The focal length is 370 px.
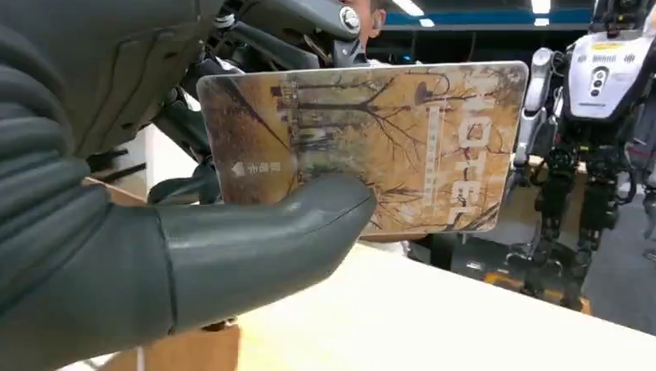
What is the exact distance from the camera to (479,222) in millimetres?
140

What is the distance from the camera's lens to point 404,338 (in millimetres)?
343

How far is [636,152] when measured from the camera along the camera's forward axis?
5.279ft

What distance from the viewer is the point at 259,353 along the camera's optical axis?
0.300 metres

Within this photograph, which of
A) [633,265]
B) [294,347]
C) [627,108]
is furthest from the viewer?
[633,265]

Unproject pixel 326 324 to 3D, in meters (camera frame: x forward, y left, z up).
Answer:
(0.351, 0.001, -0.135)

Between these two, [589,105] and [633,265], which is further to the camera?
[633,265]

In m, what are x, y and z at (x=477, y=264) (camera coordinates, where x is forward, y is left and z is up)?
(2.447, -1.023, -0.538)

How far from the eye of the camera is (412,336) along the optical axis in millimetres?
348

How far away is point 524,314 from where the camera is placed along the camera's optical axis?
0.402 metres

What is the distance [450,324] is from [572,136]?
66.69 inches

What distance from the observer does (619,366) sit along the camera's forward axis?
32.9 cm

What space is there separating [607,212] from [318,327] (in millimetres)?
1834

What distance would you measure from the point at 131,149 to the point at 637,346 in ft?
2.933

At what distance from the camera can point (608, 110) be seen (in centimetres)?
151.1

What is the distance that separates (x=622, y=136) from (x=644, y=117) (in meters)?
0.132

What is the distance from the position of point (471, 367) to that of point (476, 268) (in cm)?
225.4

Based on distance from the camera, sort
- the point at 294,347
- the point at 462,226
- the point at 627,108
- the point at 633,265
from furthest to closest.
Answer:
the point at 633,265, the point at 627,108, the point at 294,347, the point at 462,226

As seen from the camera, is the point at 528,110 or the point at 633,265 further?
the point at 633,265

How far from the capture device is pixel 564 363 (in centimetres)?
32.8

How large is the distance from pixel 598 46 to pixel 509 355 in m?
1.761

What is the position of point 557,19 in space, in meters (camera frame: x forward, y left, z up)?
(4.193, -2.677, 1.934)

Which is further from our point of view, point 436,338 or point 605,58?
point 605,58
